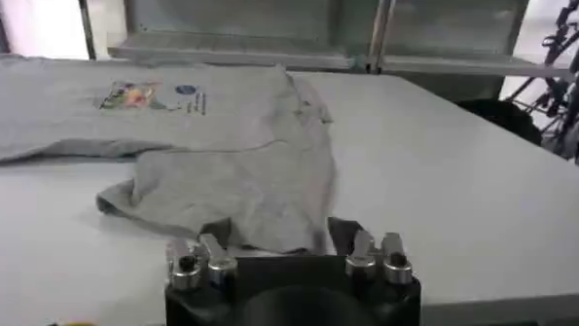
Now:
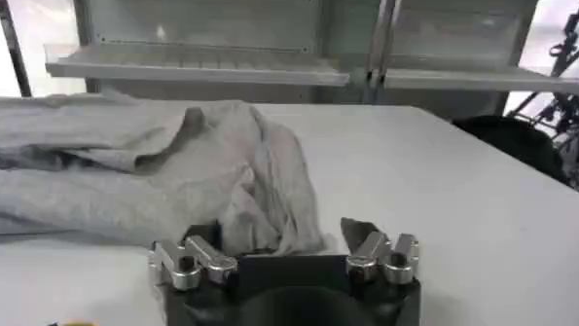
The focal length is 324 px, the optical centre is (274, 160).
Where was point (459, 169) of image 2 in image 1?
[410, 107]
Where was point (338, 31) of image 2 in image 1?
[346, 22]
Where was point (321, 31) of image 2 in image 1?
[332, 23]
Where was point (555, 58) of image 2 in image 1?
[547, 48]
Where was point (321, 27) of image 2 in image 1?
[332, 19]
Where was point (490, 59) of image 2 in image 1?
[487, 49]
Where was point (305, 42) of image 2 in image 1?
[317, 32]
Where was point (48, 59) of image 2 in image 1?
[108, 44]
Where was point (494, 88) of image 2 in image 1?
[488, 72]
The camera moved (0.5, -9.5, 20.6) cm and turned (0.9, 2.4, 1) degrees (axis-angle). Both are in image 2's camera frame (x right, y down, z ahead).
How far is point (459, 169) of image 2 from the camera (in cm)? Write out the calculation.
Match in image 1: (410, 107)
Lens distortion: small
Without the rotation = (410, 107) rotated by (-0.9, -2.4, -1) degrees = (393, 111)
Parallax in x = 393 − 459 = -66 px
Pixels from centre = 393 − 274 = 119 px
Depth = (focal length × move right − pixels from centre × move ahead) ÷ parallax = (324 × 0.5 − 119 × 20.6) ÷ (-66) = (162 − 2451.4) ÷ (-66) = -2289.4 ÷ (-66) = 34.7 cm
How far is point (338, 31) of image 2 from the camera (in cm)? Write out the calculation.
Match in image 1: (346, 22)
Lens distortion: small
Without the rotation = (346, 22) rotated by (-0.9, -2.4, -1) degrees = (329, 28)
Parallax in x = 329 − 338 = -9 px, too small to triangulate
Depth by eye ≈ 116.7 cm
